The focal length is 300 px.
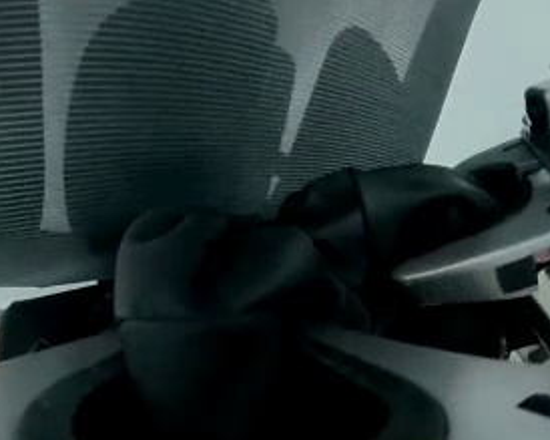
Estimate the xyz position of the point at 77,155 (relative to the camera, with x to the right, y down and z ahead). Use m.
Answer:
(-0.119, -0.037, 0.156)

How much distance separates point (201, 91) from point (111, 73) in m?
0.059

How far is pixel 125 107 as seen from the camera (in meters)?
0.159

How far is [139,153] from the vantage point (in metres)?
0.176

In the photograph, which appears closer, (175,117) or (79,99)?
(79,99)

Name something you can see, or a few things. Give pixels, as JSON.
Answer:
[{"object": "black fabric bag", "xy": [213, 272]}]

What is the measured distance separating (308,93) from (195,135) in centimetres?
9.7

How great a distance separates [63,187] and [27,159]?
2.9 centimetres

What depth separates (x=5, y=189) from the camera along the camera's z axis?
0.139 metres

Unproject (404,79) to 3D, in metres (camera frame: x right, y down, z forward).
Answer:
(0.134, -0.136, 0.280)

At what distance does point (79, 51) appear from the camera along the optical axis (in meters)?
0.132

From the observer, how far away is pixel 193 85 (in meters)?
0.175

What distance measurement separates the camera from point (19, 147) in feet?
0.438

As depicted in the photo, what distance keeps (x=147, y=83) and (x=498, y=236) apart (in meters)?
0.202

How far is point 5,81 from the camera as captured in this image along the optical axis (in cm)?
11.4

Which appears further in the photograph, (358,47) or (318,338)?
(358,47)

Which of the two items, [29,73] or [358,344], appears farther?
[29,73]

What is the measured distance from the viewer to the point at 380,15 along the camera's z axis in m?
0.227
